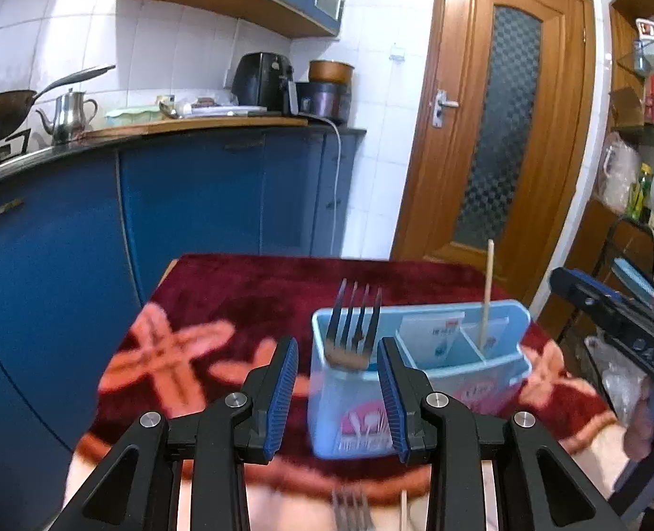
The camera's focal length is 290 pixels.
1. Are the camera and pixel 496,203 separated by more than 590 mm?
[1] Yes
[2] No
1
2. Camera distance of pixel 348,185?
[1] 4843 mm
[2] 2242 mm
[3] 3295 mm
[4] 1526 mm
4
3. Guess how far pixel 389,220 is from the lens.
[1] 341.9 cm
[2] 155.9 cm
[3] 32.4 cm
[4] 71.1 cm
2
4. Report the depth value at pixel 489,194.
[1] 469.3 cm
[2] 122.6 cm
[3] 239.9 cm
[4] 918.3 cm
2
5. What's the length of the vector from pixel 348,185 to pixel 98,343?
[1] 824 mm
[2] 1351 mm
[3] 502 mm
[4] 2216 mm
2
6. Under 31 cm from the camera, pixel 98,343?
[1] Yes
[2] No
2
